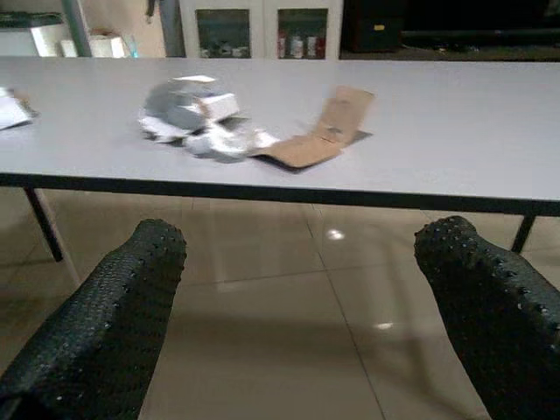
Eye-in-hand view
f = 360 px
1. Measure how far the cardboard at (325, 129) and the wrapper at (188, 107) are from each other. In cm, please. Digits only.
15.8
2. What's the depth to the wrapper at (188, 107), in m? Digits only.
0.405
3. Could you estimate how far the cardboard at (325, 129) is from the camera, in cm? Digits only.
40.1
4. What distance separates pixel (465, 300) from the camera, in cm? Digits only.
8.1
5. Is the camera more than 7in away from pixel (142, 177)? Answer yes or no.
Yes.
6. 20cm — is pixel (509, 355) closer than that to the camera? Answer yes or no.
Yes.
